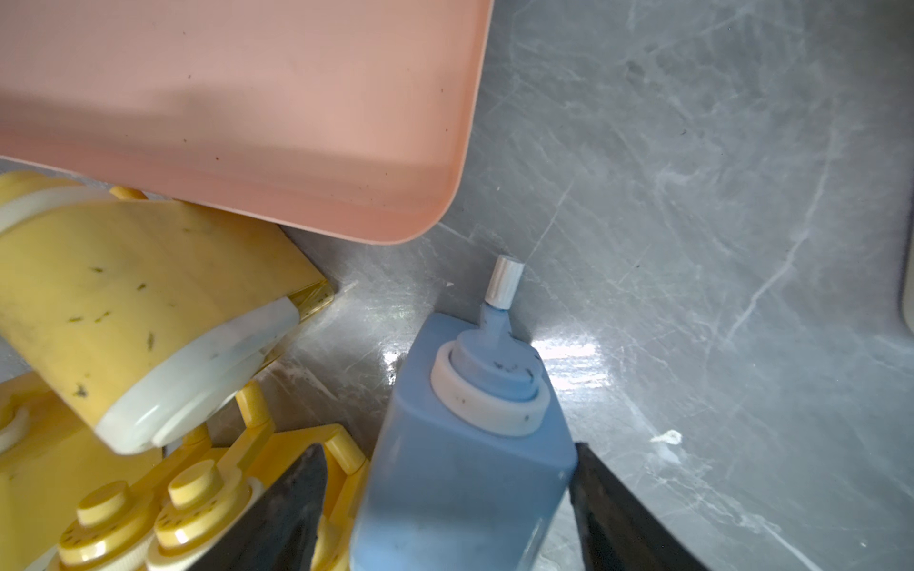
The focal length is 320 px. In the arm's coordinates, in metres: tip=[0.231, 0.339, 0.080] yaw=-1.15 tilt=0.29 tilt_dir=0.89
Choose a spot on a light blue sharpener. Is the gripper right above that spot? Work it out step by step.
Light blue sharpener: at (464, 484)
Going straight down, the gripper lands at: (449, 461)
Gap right in the picture ≈ 0.005 m
Gap up in the picture ≈ 0.004 m
Picture right, in the arm's axes = (cos(yaw), sin(yaw)) = (cos(-1.15), sin(-1.15)) = (0.408, -0.913)
Picture up, in the arm's axes = (-sin(yaw), cos(yaw)) = (0.913, 0.408)
Move = gap right * picture right + gap up * picture up = 0.005 * (0.408, -0.913) + 0.004 * (0.913, 0.408) = (0.006, -0.003) m
Goal = tip + move = (0.231, 0.339) + (0.006, -0.003) = (0.237, 0.336) m
Distance to move = sqrt(0.006^2 + (-0.003)^2) = 0.007 m
Lined up (within 0.02 m)? 0.007 < 0.02, so yes
